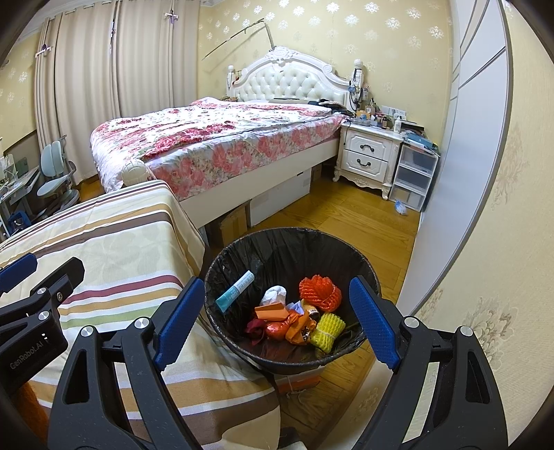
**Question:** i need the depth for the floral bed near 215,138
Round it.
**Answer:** It's about 85cm away.

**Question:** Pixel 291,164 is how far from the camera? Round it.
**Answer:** Its depth is about 132cm.

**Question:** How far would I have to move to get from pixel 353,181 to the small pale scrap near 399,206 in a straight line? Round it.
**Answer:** It's about 49cm.

